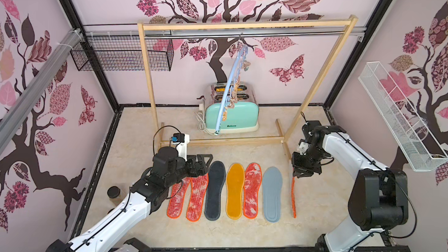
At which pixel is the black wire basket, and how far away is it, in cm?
(114, 58), 107.6 cm
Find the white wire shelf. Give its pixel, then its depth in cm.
(418, 144), 68.2 cm
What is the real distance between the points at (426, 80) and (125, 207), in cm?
96.2
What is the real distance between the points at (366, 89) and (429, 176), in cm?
37.7
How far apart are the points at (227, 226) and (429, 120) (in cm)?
75.0
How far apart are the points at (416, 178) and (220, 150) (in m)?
0.702
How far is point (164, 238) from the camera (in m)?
0.821
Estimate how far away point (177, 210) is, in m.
0.870
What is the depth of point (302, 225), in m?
0.837
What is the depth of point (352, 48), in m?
1.018
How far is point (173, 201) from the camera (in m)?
0.893
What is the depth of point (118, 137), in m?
1.117
